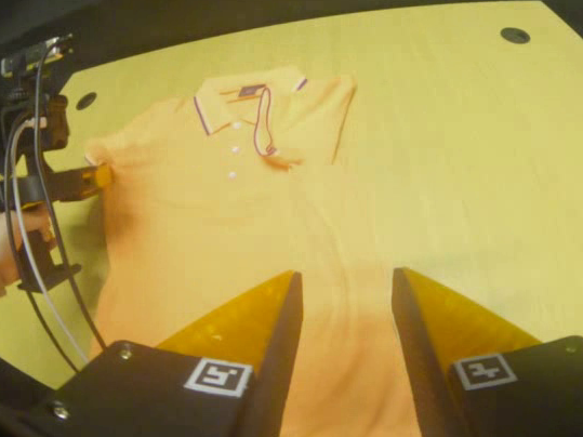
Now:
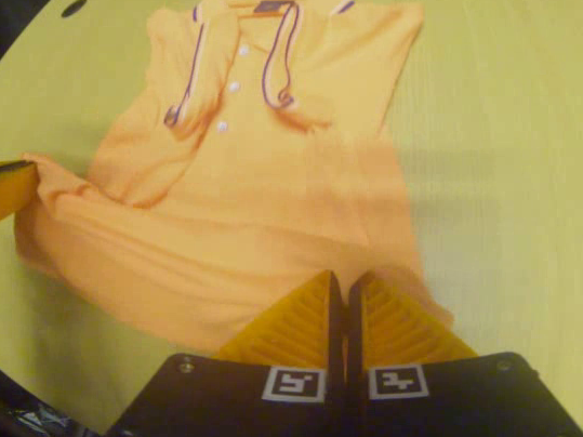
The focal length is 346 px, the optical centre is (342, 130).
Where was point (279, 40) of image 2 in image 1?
[260, 114]
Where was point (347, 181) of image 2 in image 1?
[319, 192]
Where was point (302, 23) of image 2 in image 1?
[274, 100]
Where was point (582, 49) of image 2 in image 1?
[477, 77]
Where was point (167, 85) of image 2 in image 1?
[190, 153]
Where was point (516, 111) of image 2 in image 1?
[425, 133]
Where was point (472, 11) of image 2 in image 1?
[391, 69]
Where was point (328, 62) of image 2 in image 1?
[295, 123]
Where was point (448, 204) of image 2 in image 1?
[385, 197]
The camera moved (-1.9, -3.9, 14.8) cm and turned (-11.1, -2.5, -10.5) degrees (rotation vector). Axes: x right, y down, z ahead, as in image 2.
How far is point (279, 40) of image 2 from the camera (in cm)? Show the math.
In image 1: (260, 114)
Lens distortion: too large to triangulate
Depth by eye ≈ 30.5 cm
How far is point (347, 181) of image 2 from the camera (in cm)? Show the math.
In image 1: (319, 192)
Lens distortion: too large to triangulate
Depth by eye ≈ 22.8 cm
